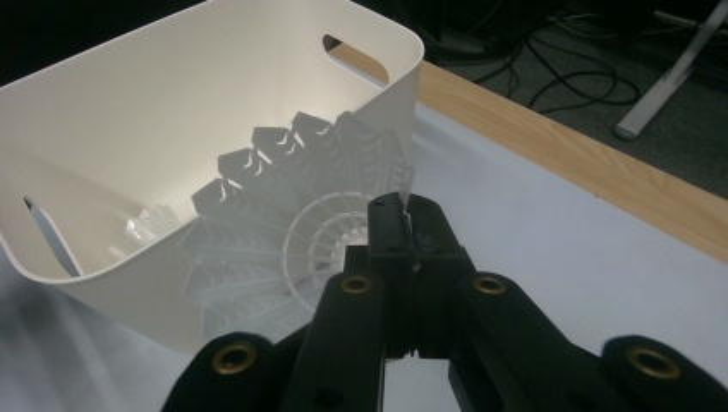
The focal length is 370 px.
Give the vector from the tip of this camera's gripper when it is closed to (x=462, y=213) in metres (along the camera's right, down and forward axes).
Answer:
(0.083, 0.001, 0.231)

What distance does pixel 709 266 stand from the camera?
303mm

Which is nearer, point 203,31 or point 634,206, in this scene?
point 203,31

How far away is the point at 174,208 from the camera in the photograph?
0.356 m

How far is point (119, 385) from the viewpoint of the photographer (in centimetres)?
26.7

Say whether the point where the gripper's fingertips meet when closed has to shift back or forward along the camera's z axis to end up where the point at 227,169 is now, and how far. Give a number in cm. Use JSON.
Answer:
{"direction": "forward", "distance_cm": 4.2}

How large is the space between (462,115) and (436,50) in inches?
46.27

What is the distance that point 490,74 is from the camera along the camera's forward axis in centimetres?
148.9

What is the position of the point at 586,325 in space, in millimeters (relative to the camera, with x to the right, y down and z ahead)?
(169, 91, 280)

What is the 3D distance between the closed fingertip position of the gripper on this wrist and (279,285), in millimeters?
69

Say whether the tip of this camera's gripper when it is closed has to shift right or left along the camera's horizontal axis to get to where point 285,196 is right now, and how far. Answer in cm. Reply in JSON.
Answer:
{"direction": "left", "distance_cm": 4.2}

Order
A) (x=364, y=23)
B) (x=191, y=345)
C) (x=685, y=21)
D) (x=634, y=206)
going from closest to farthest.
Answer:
(x=191, y=345)
(x=364, y=23)
(x=634, y=206)
(x=685, y=21)

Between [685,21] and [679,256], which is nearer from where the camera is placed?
[679,256]

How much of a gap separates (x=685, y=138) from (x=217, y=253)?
5.220ft

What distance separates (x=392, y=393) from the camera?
258 millimetres

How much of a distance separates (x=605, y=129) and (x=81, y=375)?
150.1 centimetres

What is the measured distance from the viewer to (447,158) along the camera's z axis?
0.385m

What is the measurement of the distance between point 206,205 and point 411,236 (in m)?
0.096

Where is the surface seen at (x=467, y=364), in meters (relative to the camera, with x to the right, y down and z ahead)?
(0.019, 0.029, 0.068)

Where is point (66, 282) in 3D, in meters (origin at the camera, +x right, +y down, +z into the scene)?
(-0.123, 0.032, 0.153)

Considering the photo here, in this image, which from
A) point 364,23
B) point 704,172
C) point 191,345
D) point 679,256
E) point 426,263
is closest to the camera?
point 426,263

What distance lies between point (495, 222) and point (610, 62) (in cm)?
157.1

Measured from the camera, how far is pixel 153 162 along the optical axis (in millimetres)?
335

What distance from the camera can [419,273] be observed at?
3.17 inches

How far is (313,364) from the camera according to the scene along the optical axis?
5.5cm

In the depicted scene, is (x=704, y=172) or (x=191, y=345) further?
(x=704, y=172)

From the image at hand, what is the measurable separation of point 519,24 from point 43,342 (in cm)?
169.0
